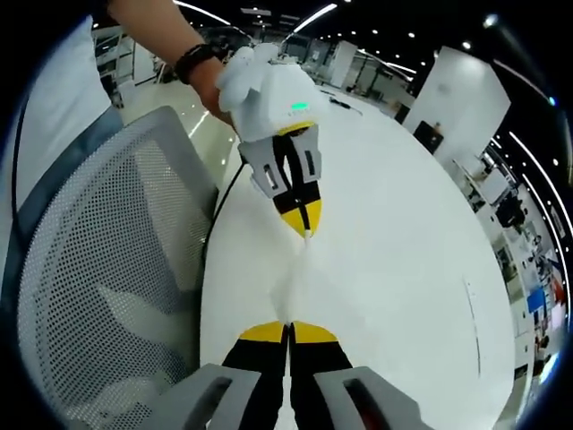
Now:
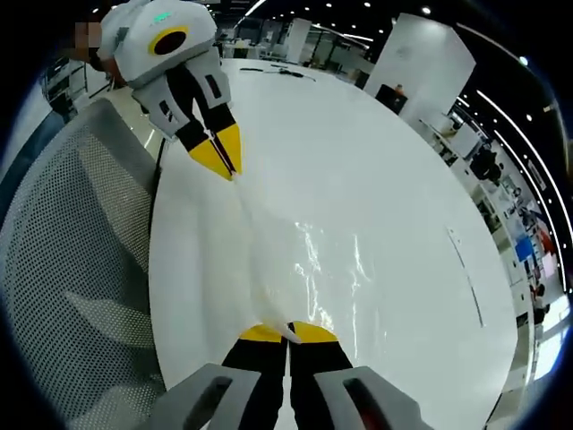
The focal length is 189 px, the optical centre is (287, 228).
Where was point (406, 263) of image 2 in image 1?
[423, 313]
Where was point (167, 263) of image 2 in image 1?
[224, 289]
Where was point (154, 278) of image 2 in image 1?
[209, 300]
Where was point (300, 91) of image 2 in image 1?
[348, 125]
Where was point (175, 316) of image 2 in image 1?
[227, 338]
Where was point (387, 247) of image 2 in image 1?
[411, 297]
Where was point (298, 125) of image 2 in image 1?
[347, 167]
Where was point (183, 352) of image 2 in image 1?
hidden
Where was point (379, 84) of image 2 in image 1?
[418, 120]
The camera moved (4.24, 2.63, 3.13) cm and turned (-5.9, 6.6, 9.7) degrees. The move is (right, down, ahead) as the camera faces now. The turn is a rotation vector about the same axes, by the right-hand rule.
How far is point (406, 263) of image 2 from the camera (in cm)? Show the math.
Match in image 1: (423, 313)
Lens distortion: too large to triangulate
Depth ~ 25.3 cm
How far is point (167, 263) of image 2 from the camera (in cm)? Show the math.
Match in image 1: (224, 289)
Lens distortion: too large to triangulate
Depth ~ 17.1 cm
